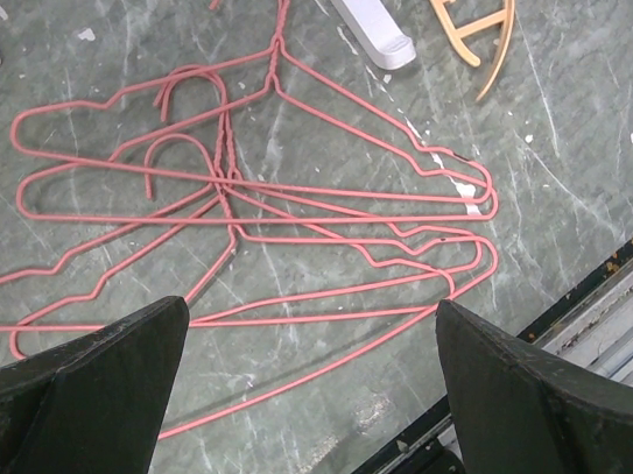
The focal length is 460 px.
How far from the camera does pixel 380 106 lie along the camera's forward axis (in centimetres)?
40.9

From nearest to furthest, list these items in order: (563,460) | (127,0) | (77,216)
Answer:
(563,460), (77,216), (127,0)

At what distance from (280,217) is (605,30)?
1.180ft

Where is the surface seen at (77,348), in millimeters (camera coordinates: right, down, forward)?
(-52, 24, 99)

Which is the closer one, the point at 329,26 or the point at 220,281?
the point at 220,281

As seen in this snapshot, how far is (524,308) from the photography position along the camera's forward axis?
15.87 inches

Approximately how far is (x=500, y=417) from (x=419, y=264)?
0.977 ft

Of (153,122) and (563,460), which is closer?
(563,460)

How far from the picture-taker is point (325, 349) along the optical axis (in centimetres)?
38.6

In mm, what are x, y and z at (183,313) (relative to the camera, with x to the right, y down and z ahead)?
(-43, 25, 147)

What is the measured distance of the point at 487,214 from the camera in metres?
0.402

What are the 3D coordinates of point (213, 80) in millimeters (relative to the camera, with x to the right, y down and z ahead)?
(-87, -133, 396)

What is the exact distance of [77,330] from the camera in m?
0.370

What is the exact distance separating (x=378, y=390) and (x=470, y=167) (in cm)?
21.5

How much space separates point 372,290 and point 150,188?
20.5cm

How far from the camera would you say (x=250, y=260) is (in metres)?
0.388

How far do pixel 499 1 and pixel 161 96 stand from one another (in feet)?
1.052

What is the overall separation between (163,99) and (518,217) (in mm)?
327

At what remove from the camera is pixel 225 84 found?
0.400 m

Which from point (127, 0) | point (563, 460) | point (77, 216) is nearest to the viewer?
point (563, 460)

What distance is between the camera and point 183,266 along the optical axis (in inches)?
15.09

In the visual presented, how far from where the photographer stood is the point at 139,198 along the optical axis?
1.265 feet

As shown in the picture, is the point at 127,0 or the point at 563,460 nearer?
the point at 563,460
